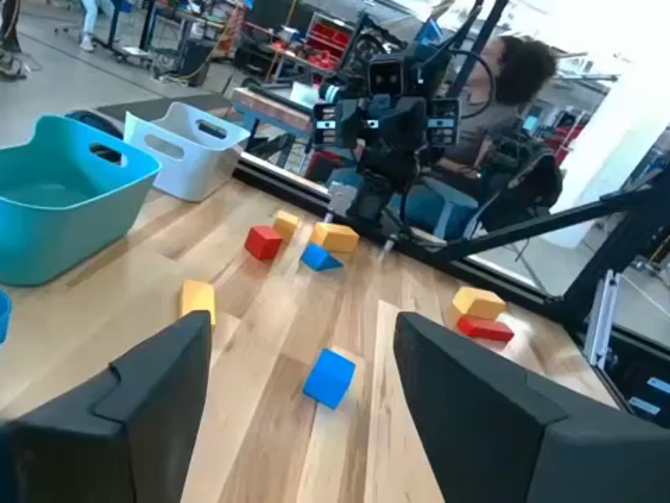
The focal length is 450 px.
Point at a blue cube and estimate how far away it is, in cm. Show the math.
Pixel: (327, 384)
Opposite edges: (319, 400), (341, 356)
Size in the image = √((341 - 319)² + (400 - 356)²) = 49 px
Physical size ≈ 3.9 cm
Distance = focal length × physical size / size in the image = 450 × 3.9 / 49 = 35.8 cm
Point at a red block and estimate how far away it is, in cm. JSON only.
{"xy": [485, 329], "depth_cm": 57.5}
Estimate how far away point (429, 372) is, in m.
0.089
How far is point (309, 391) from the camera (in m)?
0.362
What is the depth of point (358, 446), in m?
0.335
